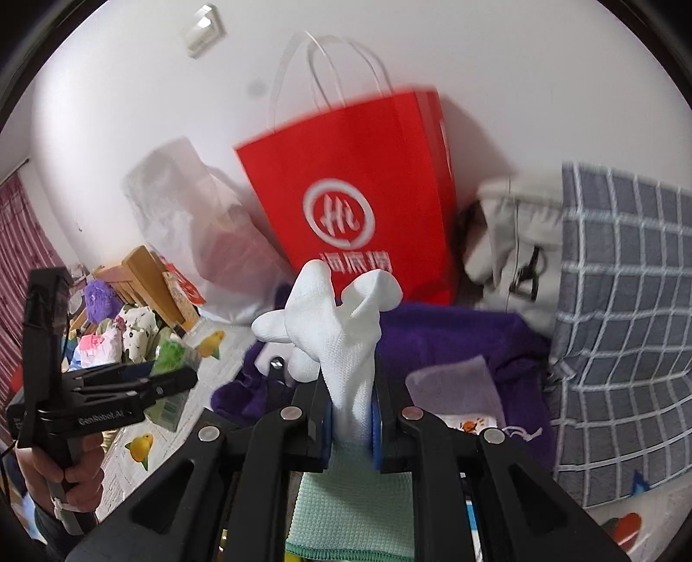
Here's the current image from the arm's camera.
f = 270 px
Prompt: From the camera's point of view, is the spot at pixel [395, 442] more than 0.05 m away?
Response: yes

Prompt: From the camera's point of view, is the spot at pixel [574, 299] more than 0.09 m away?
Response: yes

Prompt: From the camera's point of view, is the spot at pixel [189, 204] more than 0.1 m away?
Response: yes

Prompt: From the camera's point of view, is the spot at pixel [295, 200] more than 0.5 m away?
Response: no

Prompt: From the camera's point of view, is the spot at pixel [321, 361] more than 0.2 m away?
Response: no

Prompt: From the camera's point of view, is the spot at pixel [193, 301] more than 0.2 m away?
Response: yes

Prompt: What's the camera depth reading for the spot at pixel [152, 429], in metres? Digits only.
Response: 0.312

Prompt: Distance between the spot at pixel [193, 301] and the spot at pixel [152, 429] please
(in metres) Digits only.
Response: 0.245

